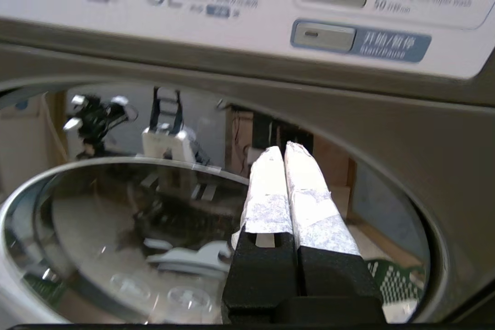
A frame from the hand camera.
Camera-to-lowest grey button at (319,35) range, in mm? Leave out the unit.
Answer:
150
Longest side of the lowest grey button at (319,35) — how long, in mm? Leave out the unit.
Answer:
30
